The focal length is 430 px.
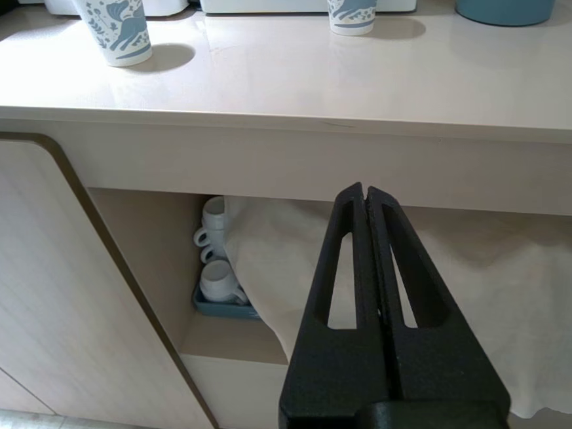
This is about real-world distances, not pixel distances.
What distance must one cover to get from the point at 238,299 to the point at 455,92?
0.544m

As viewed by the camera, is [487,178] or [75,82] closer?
[487,178]

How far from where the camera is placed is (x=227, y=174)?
44.4 cm

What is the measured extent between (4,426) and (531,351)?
1.236m

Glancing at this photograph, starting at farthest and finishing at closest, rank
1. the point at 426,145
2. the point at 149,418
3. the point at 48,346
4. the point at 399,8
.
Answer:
1. the point at 149,418
2. the point at 48,346
3. the point at 399,8
4. the point at 426,145

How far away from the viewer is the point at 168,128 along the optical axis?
0.414 metres

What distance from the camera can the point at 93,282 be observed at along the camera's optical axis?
61.9cm

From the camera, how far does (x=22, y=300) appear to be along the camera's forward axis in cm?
69.3

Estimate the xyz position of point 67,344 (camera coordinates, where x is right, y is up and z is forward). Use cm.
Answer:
(-37.8, -22.8, 78.3)

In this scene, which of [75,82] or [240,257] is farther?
[240,257]

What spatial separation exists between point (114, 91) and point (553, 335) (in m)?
0.681

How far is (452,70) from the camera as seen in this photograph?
417 millimetres

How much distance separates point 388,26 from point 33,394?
106.2 cm

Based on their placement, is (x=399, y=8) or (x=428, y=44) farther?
(x=399, y=8)

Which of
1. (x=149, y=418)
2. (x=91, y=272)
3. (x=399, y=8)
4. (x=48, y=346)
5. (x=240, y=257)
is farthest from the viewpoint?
(x=149, y=418)

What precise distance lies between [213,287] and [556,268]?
0.561 metres

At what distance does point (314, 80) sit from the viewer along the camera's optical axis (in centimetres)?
41.9

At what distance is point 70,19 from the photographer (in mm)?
602

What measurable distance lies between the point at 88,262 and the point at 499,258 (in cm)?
57.3

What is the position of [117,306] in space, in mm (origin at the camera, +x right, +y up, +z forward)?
(-244, -134, 651)

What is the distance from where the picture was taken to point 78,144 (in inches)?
17.98

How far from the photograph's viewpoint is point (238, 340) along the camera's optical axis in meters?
0.773

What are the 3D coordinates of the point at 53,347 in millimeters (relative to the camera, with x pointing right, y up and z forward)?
(-412, -238, 804)
